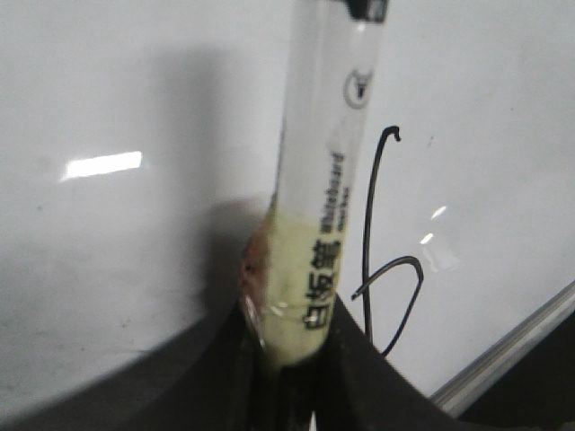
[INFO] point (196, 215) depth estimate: 117 mm
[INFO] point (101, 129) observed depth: 96 mm
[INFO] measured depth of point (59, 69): 88 mm
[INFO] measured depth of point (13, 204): 90 mm
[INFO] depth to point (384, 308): 182 mm
